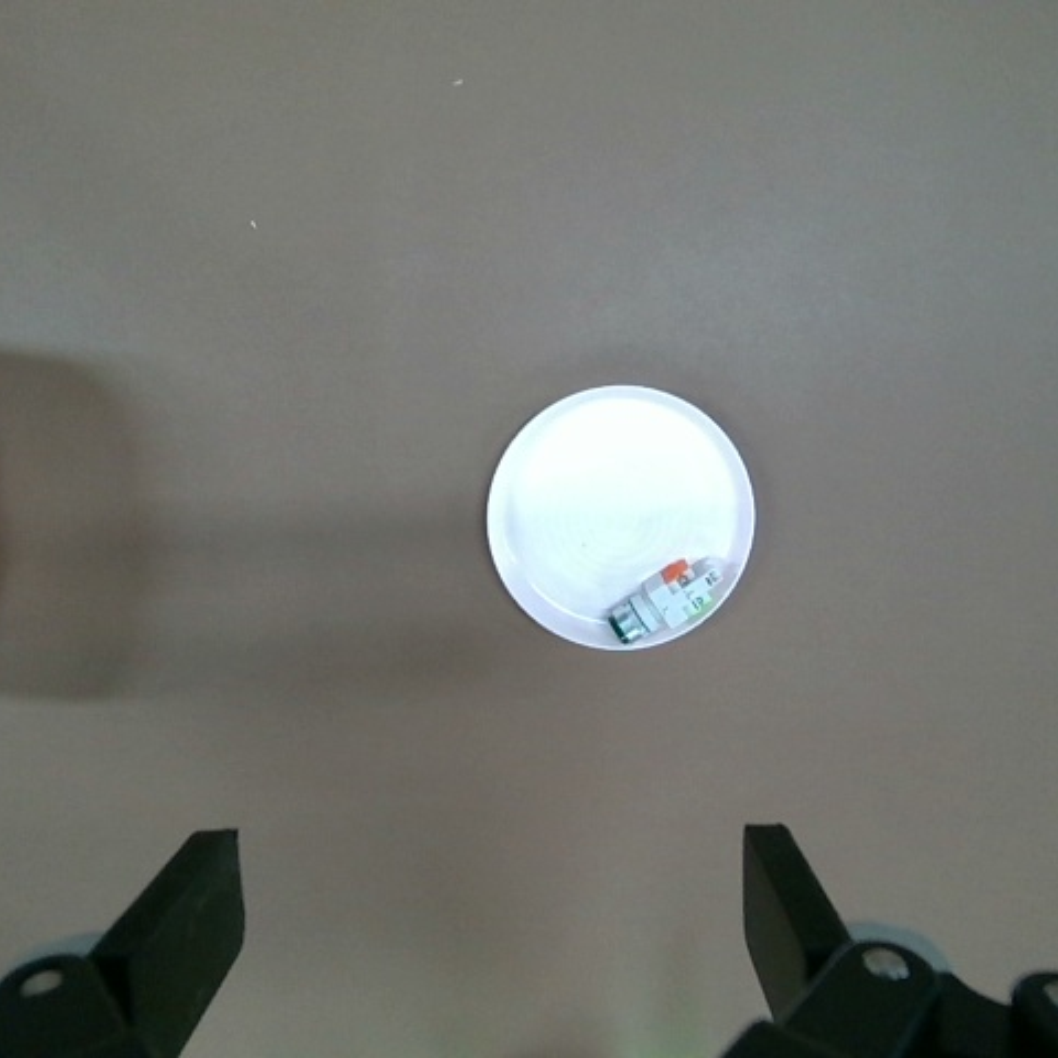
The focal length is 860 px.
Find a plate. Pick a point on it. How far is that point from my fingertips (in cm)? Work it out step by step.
Where the fingertips would meet: at (492, 843), depth ≈ 16.4 cm
Plate: at (620, 483), depth ≈ 59.8 cm
Ahead = object depth - fingertip depth = 59.8 - 16.4 = 43.4 cm
Right of the fingertips ≈ 6.1 cm
Down from the fingertips ≈ -9.4 cm
Distance = sqrt(ahead^2 + right^2 + down^2) = sqrt(43.4^2 + 6.1^2 + (-9.4)^2) = 44.8 cm
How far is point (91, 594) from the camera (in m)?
0.625
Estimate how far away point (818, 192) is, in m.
0.567
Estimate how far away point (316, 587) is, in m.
0.621
